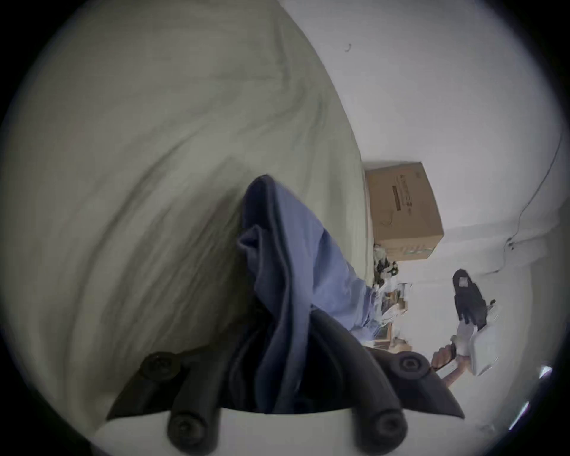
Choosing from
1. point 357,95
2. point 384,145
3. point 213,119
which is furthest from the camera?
point 384,145

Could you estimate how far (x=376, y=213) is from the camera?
3.354ft

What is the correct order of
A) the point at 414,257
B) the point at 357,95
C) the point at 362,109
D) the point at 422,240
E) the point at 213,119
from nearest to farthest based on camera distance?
the point at 213,119 → the point at 357,95 → the point at 362,109 → the point at 422,240 → the point at 414,257

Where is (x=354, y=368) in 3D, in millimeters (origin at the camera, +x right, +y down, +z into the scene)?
(24, 49, 43)

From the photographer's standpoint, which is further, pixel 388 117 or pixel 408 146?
pixel 408 146

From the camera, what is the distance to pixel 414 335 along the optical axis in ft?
6.760

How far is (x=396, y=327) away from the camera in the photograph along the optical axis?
2302 millimetres

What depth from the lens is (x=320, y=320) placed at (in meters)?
0.072

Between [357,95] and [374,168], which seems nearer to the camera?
[357,95]

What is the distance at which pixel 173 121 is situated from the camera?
53mm

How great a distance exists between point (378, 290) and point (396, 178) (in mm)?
799

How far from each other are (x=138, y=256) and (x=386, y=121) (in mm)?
1180

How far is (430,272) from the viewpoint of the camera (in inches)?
92.75

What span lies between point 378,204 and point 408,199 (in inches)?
8.77

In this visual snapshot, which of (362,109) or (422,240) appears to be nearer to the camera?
(362,109)

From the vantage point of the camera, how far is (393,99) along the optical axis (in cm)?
61.7

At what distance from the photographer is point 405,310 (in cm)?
237.1

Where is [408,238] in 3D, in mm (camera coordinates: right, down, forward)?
(745, 60, 845)

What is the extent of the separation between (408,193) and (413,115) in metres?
0.526

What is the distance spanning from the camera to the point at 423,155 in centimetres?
88.7

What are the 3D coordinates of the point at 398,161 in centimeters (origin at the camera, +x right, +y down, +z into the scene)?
(85.9, -50.9, 103.1)

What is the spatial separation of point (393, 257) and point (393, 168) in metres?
0.696

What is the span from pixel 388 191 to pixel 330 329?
1.244 meters
